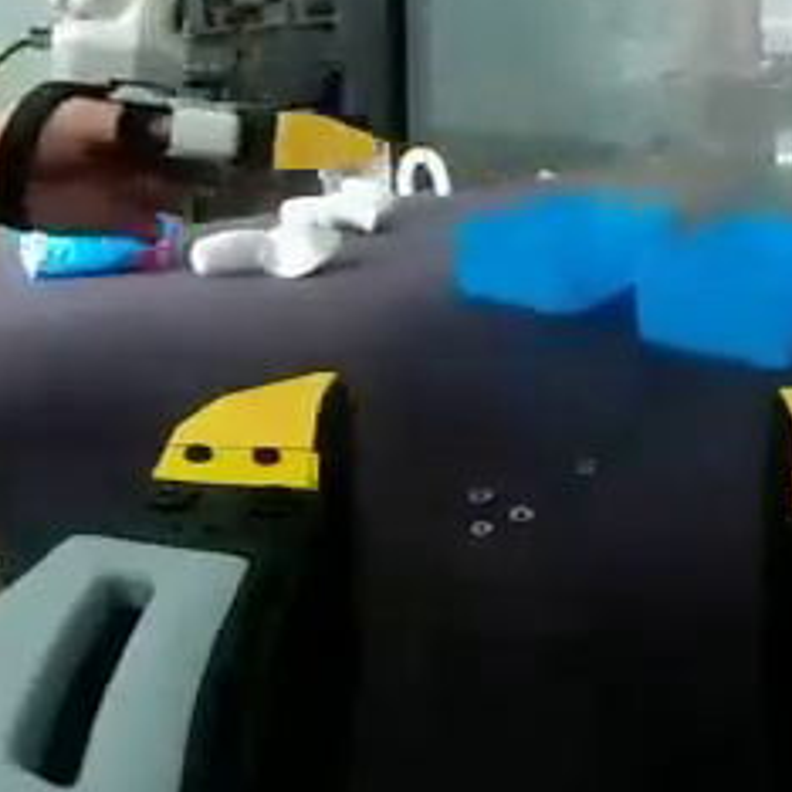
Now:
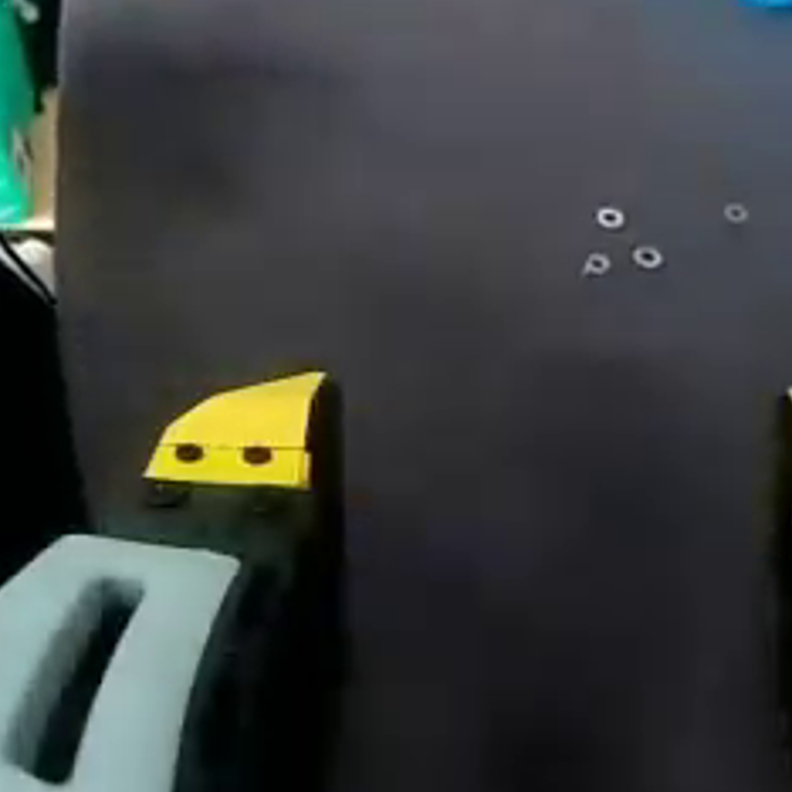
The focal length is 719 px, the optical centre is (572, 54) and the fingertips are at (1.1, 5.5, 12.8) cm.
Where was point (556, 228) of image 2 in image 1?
[437, 512]
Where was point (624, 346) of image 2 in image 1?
[523, 576]
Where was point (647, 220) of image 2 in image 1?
[512, 489]
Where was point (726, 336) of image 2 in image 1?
[605, 545]
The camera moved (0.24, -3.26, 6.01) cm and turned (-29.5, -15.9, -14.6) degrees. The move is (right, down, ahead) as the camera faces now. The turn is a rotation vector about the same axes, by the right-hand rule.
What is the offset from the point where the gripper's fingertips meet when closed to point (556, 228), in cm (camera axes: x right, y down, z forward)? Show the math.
Match in image 1: (437, 512)
Lens distortion: too large to triangulate
Estimated depth ≈ 25.6 cm
Right of the camera = (x - centre x) * depth / focal length = (556 - 572) * 25.6 / 719 = -0.6 cm
Down from the camera = (y - centre y) * depth / focal length = (228 - 54) * 25.6 / 719 = 6.2 cm
Offset = (right, down, depth) - fingertips = (-0.6, 6.2, 25.6) - (1.1, 5.5, 12.8) = (-1.7, 0.7, 12.8) cm
Between the fingers? no
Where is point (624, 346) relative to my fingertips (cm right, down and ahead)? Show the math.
Match in image 1: (523, 576)
Lens distortion: too large to triangulate
Estimated depth ≈ 21.5 cm
Right of the camera ≈ 1.6 cm
Down from the camera ≈ 9.3 cm
Offset = (right, down, depth) - fingertips = (1.6, 9.3, 21.5) - (1.1, 5.5, 12.8) = (0.5, 3.8, 8.7) cm
Between the fingers? no
